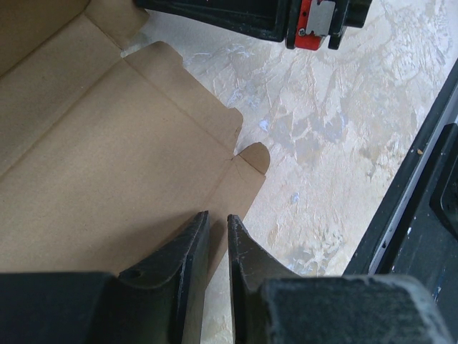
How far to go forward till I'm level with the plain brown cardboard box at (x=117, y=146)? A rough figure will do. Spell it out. Two centimetres
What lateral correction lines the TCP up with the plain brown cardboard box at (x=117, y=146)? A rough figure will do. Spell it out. Five centimetres left
